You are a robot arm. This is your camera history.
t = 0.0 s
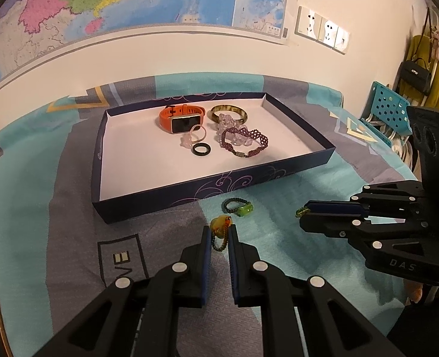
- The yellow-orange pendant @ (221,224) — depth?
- 0.125 metres
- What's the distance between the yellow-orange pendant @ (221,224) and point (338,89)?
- 0.696 metres
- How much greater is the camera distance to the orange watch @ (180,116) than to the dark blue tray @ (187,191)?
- 0.074 metres
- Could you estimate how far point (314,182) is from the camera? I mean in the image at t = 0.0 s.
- 0.214 metres
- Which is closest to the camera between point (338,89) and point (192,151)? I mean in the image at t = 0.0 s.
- Point (192,151)
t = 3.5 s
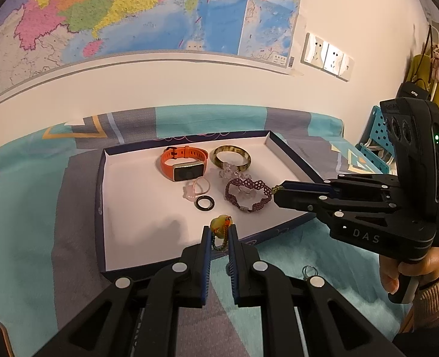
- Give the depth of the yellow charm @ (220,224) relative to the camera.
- 0.126 metres
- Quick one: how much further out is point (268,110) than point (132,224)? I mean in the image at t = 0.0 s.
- 0.189 metres
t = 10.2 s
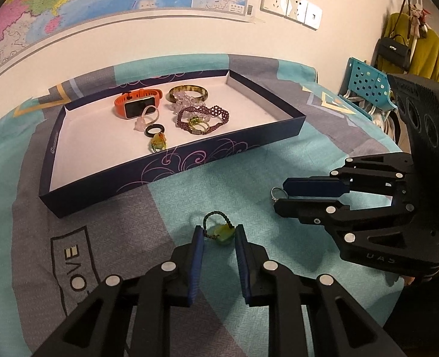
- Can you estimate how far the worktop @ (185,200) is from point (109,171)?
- 0.065 metres
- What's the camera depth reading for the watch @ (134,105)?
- 0.204 metres
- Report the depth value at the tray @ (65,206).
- 0.111 metres
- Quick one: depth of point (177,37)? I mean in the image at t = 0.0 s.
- 0.278 metres
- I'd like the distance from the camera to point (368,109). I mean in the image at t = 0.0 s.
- 0.660 metres
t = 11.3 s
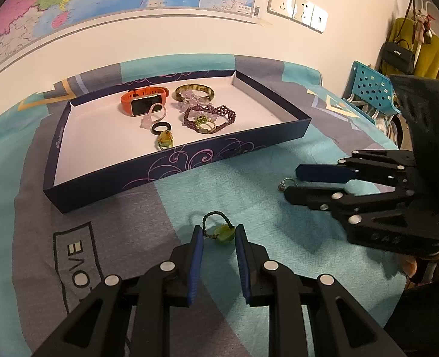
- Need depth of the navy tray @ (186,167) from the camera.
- 0.162 metres
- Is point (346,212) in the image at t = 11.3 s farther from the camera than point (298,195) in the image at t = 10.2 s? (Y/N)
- N
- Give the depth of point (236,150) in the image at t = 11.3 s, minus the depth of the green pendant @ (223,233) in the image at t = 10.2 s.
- 0.055 metres
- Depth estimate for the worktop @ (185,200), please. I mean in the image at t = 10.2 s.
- 0.147 metres
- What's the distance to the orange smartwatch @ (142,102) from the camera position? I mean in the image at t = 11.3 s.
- 0.206 metres
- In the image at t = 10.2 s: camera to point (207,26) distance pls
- 0.301 metres
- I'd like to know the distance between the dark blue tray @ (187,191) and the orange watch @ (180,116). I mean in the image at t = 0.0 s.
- 0.121 metres
